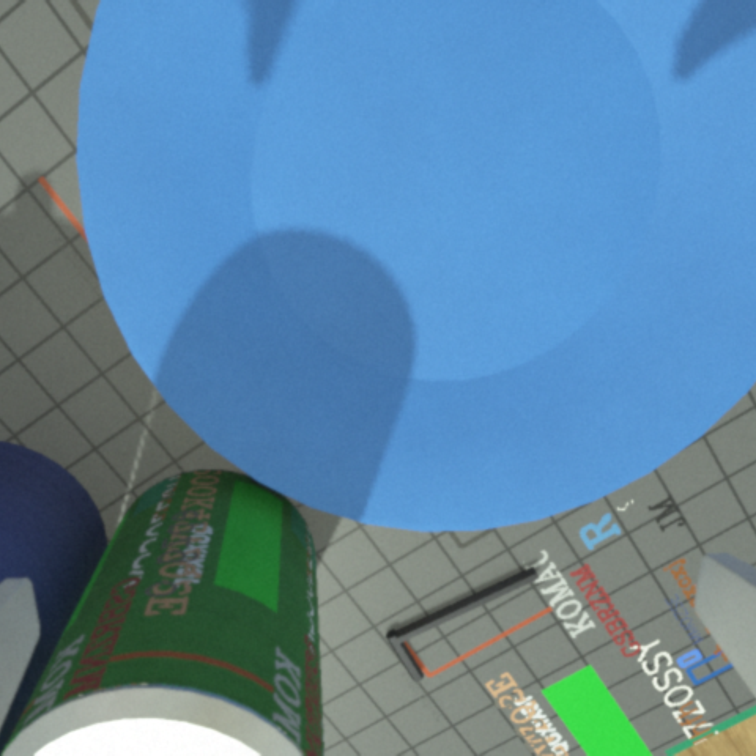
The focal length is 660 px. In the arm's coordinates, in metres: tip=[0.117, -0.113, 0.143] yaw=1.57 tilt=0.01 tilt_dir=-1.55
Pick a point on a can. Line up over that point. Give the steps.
Can: pixel (189, 633)
Spot straight below the gripper: (333, 382)
Offset right in the picture ≈ -0.037 m
Offset up in the picture ≈ -0.032 m
Picture right, in the arm's axes = (cos(yaw), sin(yaw)) = (cos(1.57), sin(1.57)) = (0.001, 1.000)
Picture up, in the arm's axes = (-sin(yaw), cos(yaw)) = (-1.000, 0.001)
Move = offset right × picture right + offset up × picture up = -0.037 × (0.001, 1.000) + (-0.032) × (-1.000, 0.001) = (0.032, -0.037) m
Goal = tip + move = (0.117, -0.113) + (0.032, -0.037) = (0.149, -0.150) m
Length of the move = √(0.032² + (-0.037)²) = 0.049 m
Lined up to begin with (within 0.02 m)? 0.049 ≥ 0.02, so no
